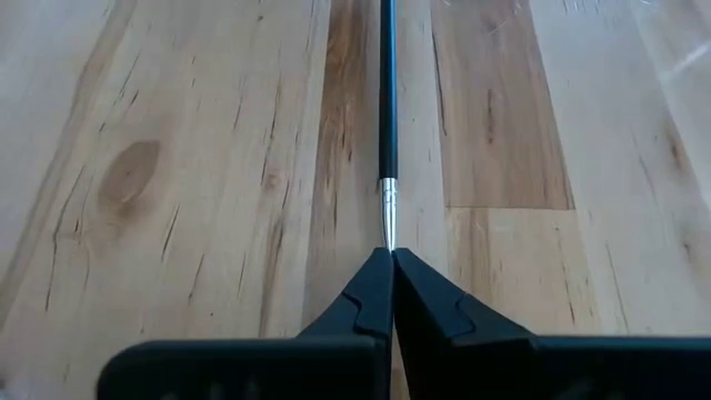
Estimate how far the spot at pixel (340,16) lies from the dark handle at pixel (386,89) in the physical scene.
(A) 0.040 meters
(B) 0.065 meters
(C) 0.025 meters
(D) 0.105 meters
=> A
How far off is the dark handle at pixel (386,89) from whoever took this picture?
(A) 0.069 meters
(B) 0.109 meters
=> B
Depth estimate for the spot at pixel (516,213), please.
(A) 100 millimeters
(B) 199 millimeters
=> A
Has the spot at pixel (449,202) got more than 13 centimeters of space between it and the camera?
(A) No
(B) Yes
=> A
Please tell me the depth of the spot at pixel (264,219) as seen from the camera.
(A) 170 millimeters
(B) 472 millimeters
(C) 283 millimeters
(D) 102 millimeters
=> D
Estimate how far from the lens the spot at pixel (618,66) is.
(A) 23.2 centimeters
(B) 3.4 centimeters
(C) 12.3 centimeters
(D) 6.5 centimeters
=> C
